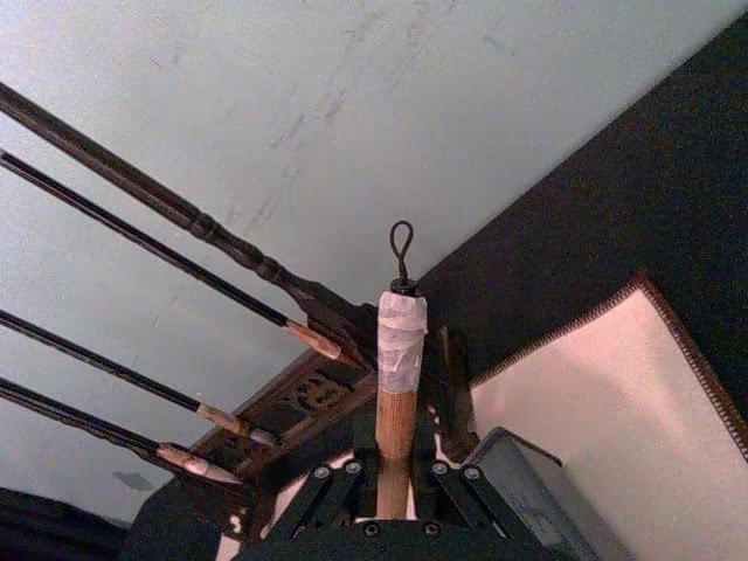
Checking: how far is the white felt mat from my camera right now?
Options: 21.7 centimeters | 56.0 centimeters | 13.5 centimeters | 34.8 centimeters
21.7 centimeters
